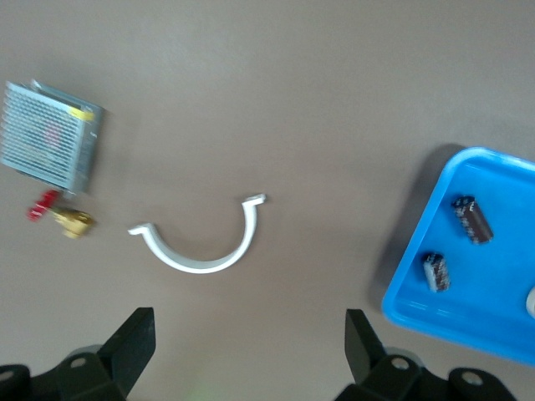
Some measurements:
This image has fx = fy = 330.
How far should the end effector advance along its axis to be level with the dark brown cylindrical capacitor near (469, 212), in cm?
25.0 centimetres.

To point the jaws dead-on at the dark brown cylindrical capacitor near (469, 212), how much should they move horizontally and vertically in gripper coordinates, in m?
Right by 0.264 metres; up by 0.030 metres.

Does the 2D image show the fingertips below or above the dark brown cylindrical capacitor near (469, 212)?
Below.

